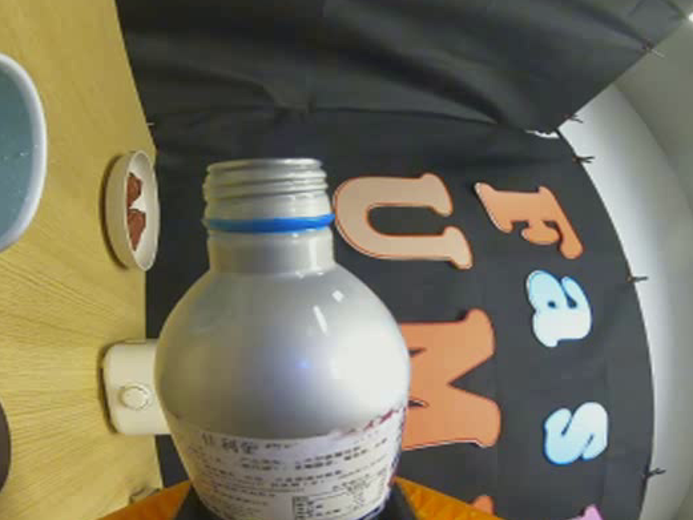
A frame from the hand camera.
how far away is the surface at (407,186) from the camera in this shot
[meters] Roughly 0.982 meters
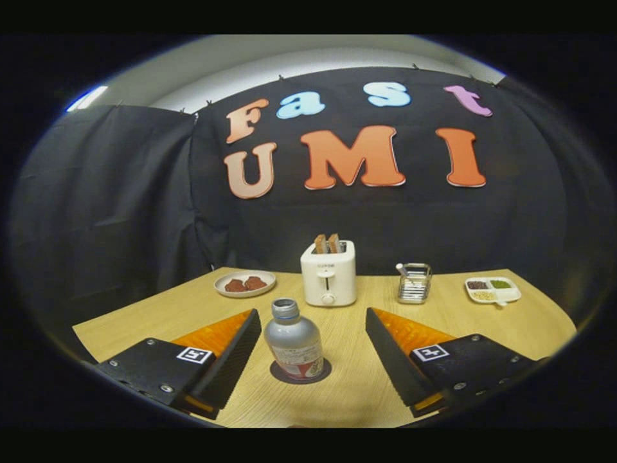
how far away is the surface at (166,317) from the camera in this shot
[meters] Roughly 0.457 meters
